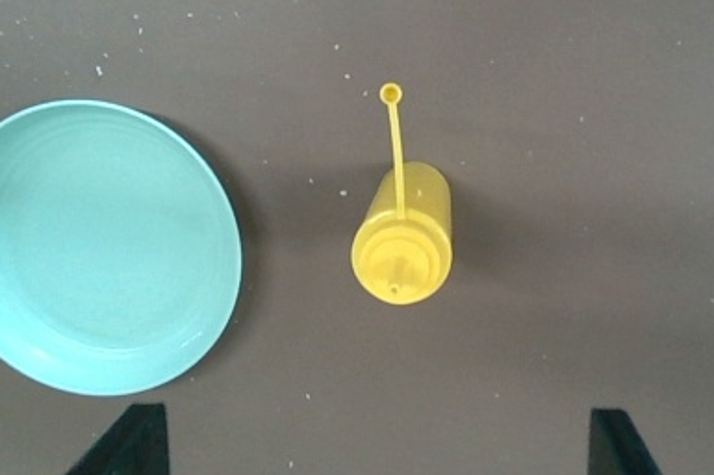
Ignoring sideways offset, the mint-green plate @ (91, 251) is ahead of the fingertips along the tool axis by 0.321 meters.
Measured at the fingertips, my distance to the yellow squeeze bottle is 0.170 meters.
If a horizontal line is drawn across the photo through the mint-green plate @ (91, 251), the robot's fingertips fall below it.
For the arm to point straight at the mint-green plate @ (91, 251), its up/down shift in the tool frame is 0.037 meters down.
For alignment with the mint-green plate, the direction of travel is left.
